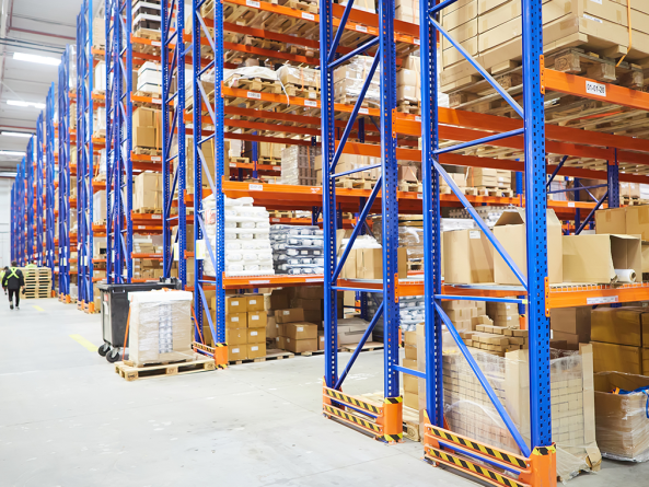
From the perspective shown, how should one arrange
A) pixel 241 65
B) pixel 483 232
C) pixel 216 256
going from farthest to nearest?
pixel 241 65
pixel 216 256
pixel 483 232

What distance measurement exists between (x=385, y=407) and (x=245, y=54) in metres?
7.97

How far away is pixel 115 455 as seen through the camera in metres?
4.74

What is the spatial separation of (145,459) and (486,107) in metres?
4.05

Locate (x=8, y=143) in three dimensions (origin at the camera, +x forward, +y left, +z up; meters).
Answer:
(36.93, 19.35, 6.12)

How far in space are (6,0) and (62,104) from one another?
4975mm

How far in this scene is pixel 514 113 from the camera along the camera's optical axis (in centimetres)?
525

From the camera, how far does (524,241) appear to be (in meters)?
3.69

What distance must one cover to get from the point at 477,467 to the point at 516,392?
0.62 meters

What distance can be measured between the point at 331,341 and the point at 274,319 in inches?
170

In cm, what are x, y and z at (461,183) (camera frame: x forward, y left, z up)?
(1037, -251, 110)

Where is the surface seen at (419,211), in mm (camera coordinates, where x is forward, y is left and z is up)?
(12260, -2058, 684)

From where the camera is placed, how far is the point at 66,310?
1933 cm

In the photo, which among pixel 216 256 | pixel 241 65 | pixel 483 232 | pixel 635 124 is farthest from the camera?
pixel 241 65

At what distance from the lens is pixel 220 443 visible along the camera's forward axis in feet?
16.2

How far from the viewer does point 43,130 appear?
90.6ft

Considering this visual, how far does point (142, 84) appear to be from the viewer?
12829 mm

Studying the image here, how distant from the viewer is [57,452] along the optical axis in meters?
4.89

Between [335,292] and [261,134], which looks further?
[261,134]

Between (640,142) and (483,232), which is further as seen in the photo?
(640,142)

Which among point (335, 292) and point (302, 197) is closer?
point (335, 292)

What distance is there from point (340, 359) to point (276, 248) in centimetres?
211

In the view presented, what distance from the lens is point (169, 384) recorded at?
744 cm
